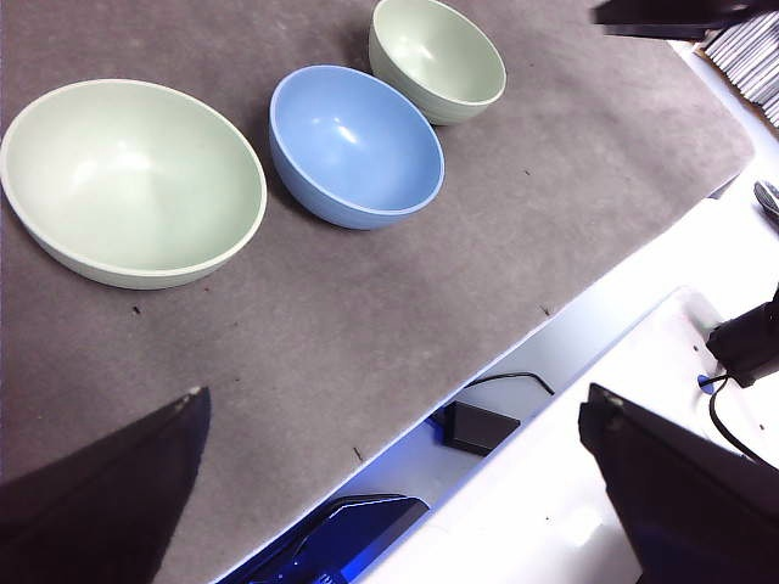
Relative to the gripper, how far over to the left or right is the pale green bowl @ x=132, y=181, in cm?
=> It comes to 17.3 cm left.
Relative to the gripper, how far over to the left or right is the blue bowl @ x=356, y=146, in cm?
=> It comes to 3.6 cm left.
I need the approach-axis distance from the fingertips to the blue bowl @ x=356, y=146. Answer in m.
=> Approximately 0.366 m.
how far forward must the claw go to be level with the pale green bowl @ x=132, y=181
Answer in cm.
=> That'd be 24.8 cm.
